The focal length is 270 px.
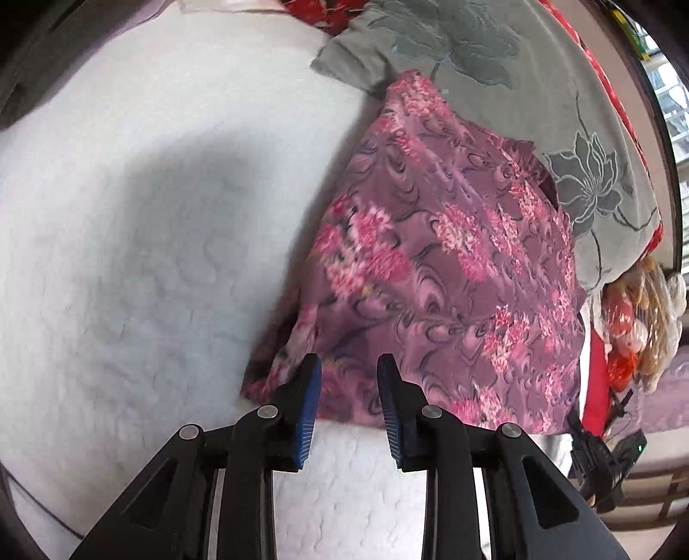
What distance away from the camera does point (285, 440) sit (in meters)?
0.07

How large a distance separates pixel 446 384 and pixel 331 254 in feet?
0.32

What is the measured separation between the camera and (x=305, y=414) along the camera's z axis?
0.08 meters

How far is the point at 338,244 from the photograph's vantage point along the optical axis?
0.13 meters

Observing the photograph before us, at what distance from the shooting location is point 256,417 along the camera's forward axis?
0.230 ft

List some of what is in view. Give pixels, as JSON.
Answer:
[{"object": "grey cover", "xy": [496, 60]}, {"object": "white quilted mattress", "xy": [142, 241]}, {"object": "purple floral garment", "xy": [447, 275]}]

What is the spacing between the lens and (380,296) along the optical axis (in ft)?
0.44

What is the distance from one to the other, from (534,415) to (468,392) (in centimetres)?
11.8

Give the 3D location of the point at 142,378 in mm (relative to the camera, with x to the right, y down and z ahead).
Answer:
(-87, 38, 85)

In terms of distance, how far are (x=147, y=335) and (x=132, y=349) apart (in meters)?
0.01

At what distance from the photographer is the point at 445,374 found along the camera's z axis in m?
0.14

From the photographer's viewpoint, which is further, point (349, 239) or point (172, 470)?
point (349, 239)

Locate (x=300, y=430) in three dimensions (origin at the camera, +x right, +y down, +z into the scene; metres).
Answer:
(-0.013, 0.041, 0.069)

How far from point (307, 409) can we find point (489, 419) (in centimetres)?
14.7

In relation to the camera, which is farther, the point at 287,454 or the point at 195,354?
the point at 195,354

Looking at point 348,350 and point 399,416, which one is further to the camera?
point 348,350

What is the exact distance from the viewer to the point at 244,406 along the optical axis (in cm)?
10.6

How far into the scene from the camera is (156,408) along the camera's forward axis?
0.08 m
